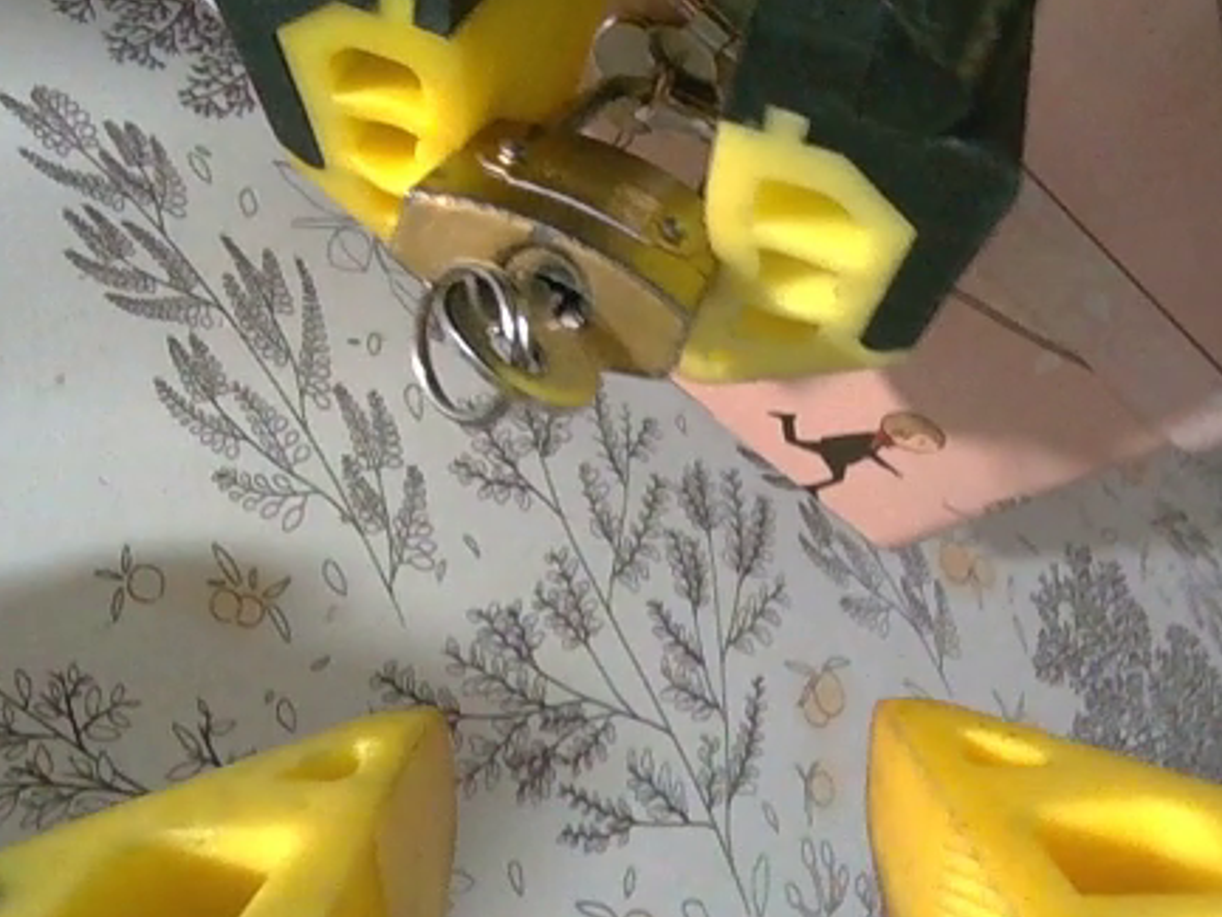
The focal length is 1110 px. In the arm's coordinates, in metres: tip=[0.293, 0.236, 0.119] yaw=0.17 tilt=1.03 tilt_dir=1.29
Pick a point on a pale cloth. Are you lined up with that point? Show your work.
Pale cloth: pixel (77, 368)
Spot straight below the gripper: (260, 810)
Gap right in the image ≈ -0.039 m
Gap up in the image ≈ 0.066 m
Image right, in the arm's axes = (cos(yaw), sin(yaw)) = (cos(0.17), sin(0.17)) = (0.986, 0.169)
Image up, in the arm's axes = (-sin(yaw), cos(yaw)) = (-0.169, 0.986)
Move = gap right × image right + gap up × image up = -0.039 × (0.986, 0.169) + 0.066 × (-0.169, 0.986) = (-0.050, 0.058) m
New position = tip + move = (0.293, 0.236) + (-0.050, 0.058) = (0.243, 0.294) m
Length of the move = √((-0.050)² + 0.058²) = 0.077 m
Lined up (within 0.02 m)? 0.077 ≥ 0.02, so no
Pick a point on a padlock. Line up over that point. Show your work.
Padlock: pixel (571, 241)
Spot straight below the gripper: (260, 810)
Gap right in the image ≈ -0.014 m (measured in the arm's xy plane; from this camera angle, the point appears right of the landing spot)
Gap up in the image ≈ 0.044 m
Image right, in the arm's axes = (cos(yaw), sin(yaw)) = (cos(0.17), sin(0.17)) = (0.986, 0.169)
Image up, in the arm's axes = (-sin(yaw), cos(yaw)) = (-0.169, 0.986)
Move = gap right × image right + gap up × image up = -0.014 × (0.986, 0.169) + 0.044 × (-0.169, 0.986) = (-0.021, 0.041) m
New position = tip + move = (0.293, 0.236) + (-0.021, 0.041) = (0.272, 0.277) m
Length of the move = √((-0.021)² + 0.041²) = 0.046 m
Lined up to begin with (within 0.02 m)? 0.046 ≥ 0.02, so no
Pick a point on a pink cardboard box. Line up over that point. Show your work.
Pink cardboard box: pixel (1121, 142)
Spot straight below the gripper: (260, 810)
Gap right in the image ≈ 0.116 m
Gap up in the image ≈ 0.115 m
Image right, in the arm's axes = (cos(yaw), sin(yaw)) = (cos(0.17), sin(0.17)) = (0.986, 0.169)
Image up, in the arm's axes = (-sin(yaw), cos(yaw)) = (-0.169, 0.986)
Move = gap right × image right + gap up × image up = 0.116 × (0.986, 0.169) + 0.115 × (-0.169, 0.986) = (0.095, 0.133) m
New position = tip + move = (0.293, 0.236) + (0.095, 0.133) = (0.388, 0.369) m
Length of the move = √(0.095² + 0.133²) = 0.163 m
Lined up to begin with (within 0.02 m)? 0.163 ≥ 0.02, so no
